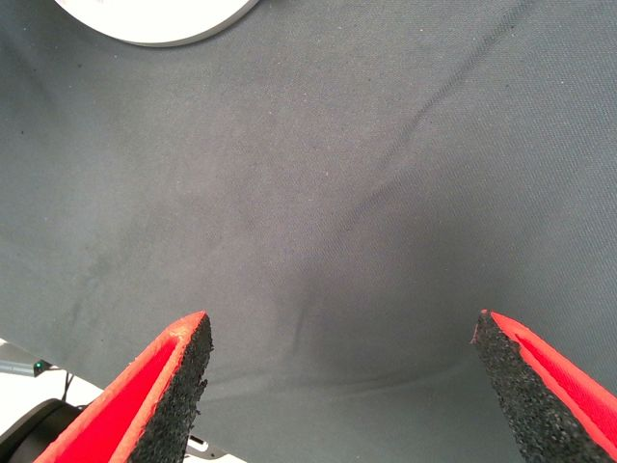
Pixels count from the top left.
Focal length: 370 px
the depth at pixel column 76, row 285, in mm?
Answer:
Somewhere near 204 mm.
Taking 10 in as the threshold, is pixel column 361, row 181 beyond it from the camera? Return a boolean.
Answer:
False
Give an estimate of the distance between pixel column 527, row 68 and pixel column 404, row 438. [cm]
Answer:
Approximately 18.8 cm.
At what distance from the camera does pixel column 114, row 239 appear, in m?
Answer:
It's 0.195 m away.
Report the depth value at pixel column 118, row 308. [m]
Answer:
Somewhere near 0.204 m.
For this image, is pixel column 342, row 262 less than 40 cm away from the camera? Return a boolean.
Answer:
True
